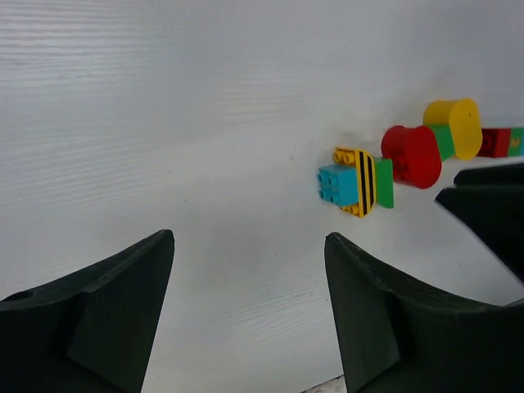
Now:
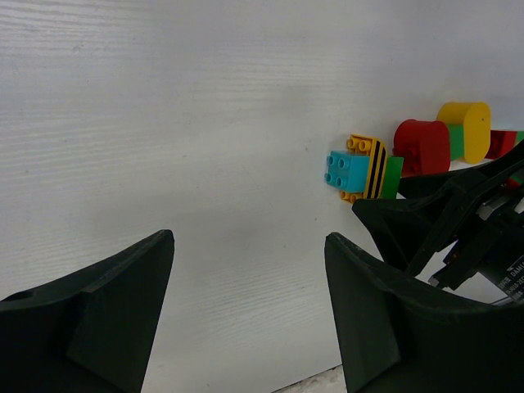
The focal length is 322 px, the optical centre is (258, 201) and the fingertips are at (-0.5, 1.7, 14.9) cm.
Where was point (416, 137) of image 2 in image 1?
[402, 144]
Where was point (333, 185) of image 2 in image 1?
[327, 200]
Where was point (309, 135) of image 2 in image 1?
[300, 147]
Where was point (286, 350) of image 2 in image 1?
[285, 359]
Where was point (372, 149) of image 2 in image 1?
[357, 161]
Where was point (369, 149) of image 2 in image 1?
[354, 161]
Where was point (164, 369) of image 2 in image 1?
[164, 381]
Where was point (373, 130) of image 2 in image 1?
[360, 140]
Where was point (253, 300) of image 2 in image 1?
[250, 310]
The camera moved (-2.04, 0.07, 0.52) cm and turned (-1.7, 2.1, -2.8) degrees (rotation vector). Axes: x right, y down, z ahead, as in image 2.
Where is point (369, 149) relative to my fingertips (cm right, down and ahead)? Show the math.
In image 1: (354, 161)
Lens distortion: small
Without the rotation = (354, 161) rotated by (1.7, -2.1, 2.8) degrees = (344, 156)
Shift in x = 344 − 369 = -25 px
Pixels from centre = 344 − 258 = 86 px
Depth = (focal length × move right − pixels from centre × move ahead) ÷ shift = (322 × (-2.04) − 86 × 0.52) ÷ (-25) = (-656.88 − 44.72) ÷ (-25) = -701.6 ÷ (-25) = 28.1 cm
Right of the camera = (x − centre x) × depth ÷ focal length = (369 − 258) × 28.1 ÷ 322 = 9.7 cm
Down from the camera = (y − centre y) × depth ÷ focal length = (149 − 201) × 28.1 ÷ 322 = -4.5 cm
Offset = (right, down, depth) − fingertips = (9.7, -4.5, 28.1) − (-0.5, 1.7, 14.9) = (10.2, -6.2, 13.2) cm
Would closing now pinch that exact spot? no
